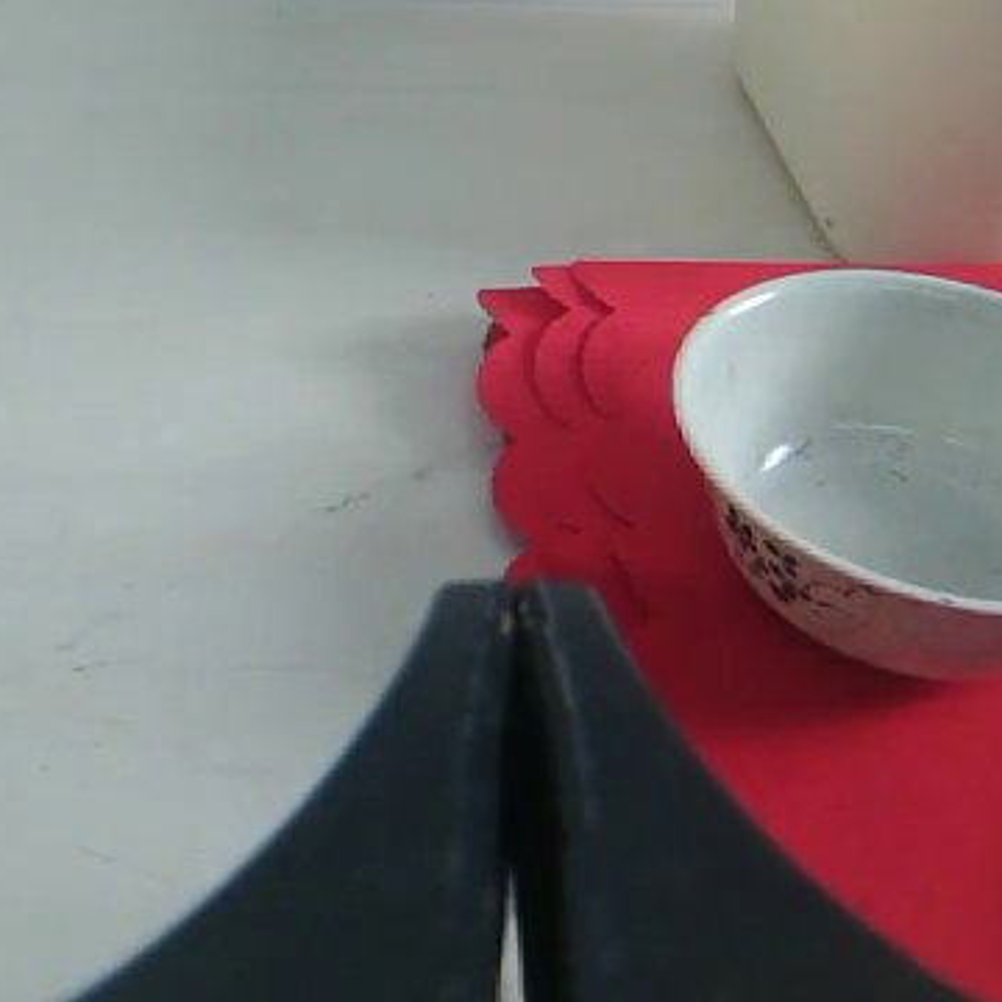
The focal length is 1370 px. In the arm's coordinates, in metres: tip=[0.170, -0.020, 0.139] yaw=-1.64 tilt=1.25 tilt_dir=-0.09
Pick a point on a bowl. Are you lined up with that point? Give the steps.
Bowl: at (942, 466)
Where the gripper would land if lowered straight down: below the picture
Gap right in the picture ≈ 0.123 m
Gap up in the picture ≈ 0.191 m
Picture right, in the arm's axes = (cos(yaw), sin(yaw)) = (cos(-1.64), sin(-1.64)) = (-0.069, -0.998)
Picture up, in the arm's axes = (-sin(yaw), cos(yaw)) = (0.998, -0.069)
Move = gap right × picture right + gap up × picture up = 0.123 × (-0.069, -0.998) + 0.191 × (0.998, -0.069) = (0.182, -0.136) m
New position = tip + move = (0.170, -0.020) + (0.182, -0.136) = (0.352, -0.156) m
Length of the move = √(0.182² + (-0.136)²) = 0.227 m
Lined up (within 0.02 m)? 0.227 ≥ 0.02, so no
